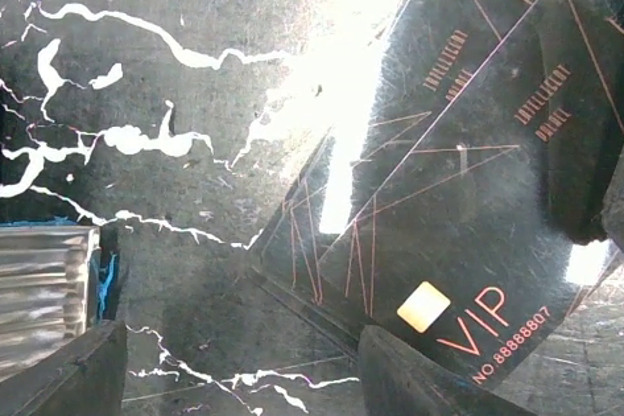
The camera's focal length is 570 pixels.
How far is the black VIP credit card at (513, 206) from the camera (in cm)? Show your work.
Physical size ≈ 5.8 cm
Opposite edges: (424, 133), (600, 278)
Apparent size = sqrt((600 - 424)^2 + (278 - 133)^2) = 228 px
Depth = focal length * physical size / apparent size = 570 * 5.8 / 228 = 14.5 cm
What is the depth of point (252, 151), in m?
0.166
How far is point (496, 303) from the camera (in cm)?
15.4
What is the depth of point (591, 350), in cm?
15.0
